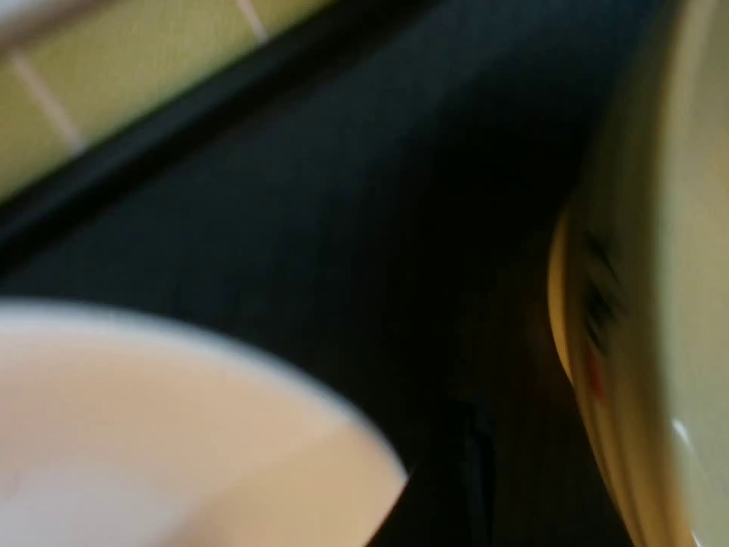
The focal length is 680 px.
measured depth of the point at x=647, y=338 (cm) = 12.0
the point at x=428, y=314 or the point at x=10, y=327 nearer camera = point at x=10, y=327
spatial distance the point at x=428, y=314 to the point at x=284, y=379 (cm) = 6.3
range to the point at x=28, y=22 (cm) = 13.9
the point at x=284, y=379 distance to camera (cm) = 13.7
